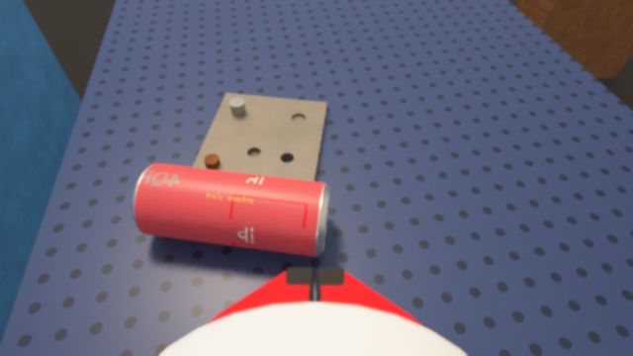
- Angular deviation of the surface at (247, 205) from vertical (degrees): 64
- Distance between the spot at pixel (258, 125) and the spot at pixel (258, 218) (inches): 5
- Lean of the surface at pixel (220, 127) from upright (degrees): 90
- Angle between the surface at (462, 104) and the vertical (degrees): 90
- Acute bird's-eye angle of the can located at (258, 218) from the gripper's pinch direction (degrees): 7
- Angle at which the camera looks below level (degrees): 50
